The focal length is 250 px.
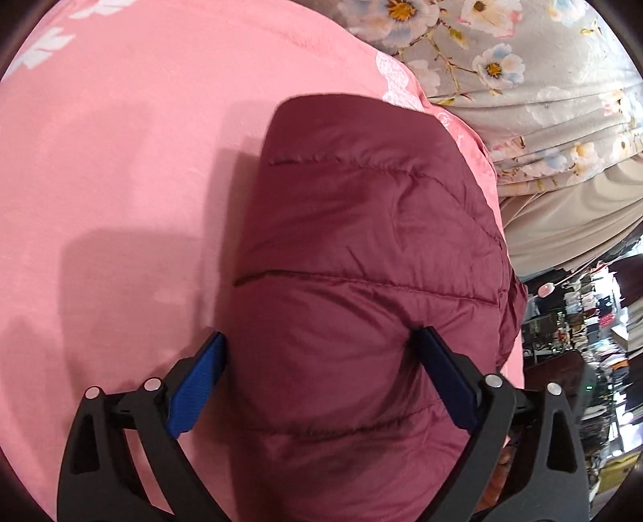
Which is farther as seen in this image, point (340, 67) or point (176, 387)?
point (340, 67)

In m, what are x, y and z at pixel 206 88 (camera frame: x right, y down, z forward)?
(-0.104, -0.157, 0.168)

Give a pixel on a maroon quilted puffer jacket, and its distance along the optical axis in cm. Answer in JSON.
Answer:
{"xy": [362, 249], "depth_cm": 10.2}

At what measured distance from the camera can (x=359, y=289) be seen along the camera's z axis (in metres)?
0.097

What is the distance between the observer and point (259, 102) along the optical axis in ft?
0.657

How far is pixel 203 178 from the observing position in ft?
0.479

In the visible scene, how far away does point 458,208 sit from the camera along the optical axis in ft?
0.435

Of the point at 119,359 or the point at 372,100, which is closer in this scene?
the point at 119,359

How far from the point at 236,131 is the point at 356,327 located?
0.571ft

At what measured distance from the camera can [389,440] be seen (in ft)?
0.285

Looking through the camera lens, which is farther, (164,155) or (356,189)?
(164,155)

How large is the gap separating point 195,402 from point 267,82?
28.9 cm

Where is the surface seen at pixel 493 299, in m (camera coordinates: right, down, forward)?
(0.122, 0.027, 0.142)

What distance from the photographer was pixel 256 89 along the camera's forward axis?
203 mm

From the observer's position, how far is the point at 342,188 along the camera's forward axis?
0.110 metres

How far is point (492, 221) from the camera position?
0.522ft

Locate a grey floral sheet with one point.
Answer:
(502,60)

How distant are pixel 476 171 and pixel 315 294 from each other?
76.8cm

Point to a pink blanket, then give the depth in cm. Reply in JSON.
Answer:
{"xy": [120, 160], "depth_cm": 11.1}

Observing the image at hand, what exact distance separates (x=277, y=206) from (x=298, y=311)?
50 millimetres
